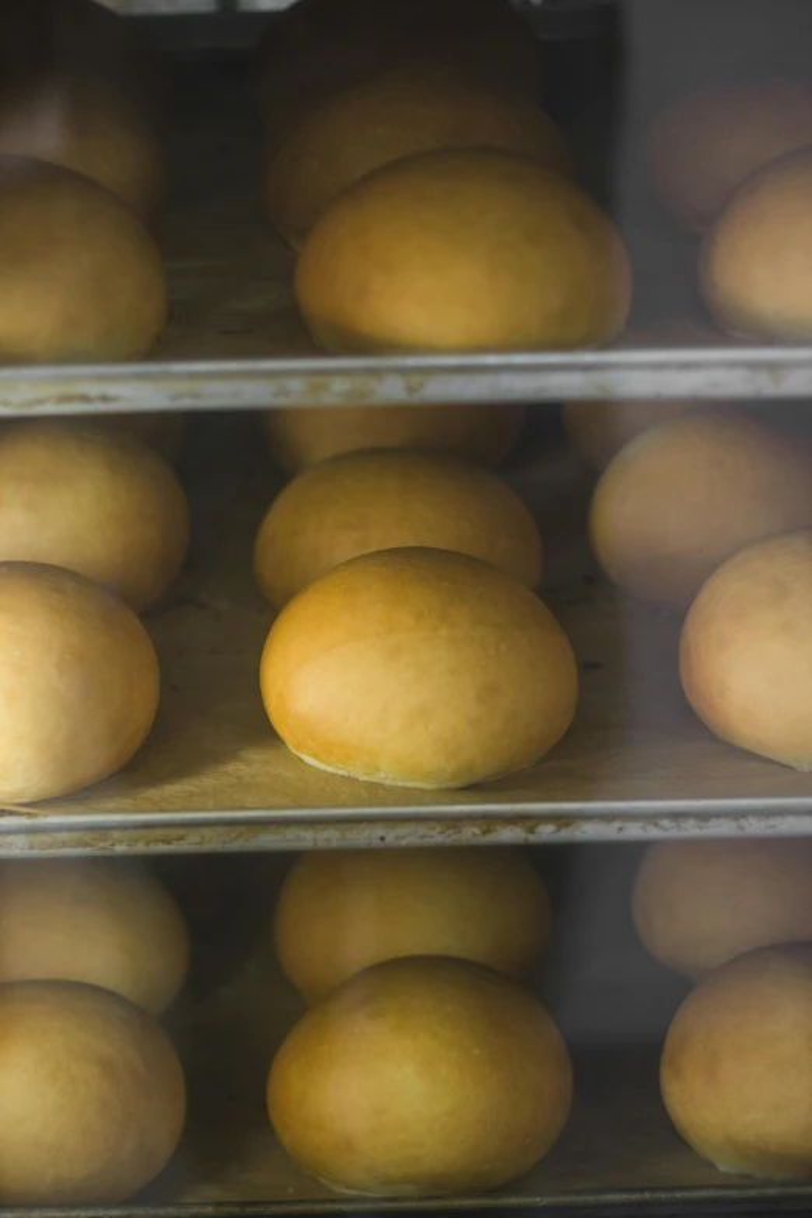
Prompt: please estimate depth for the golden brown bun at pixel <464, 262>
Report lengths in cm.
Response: ~68.0 cm

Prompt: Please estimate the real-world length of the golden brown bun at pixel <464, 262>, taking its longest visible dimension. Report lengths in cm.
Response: ~10.3 cm

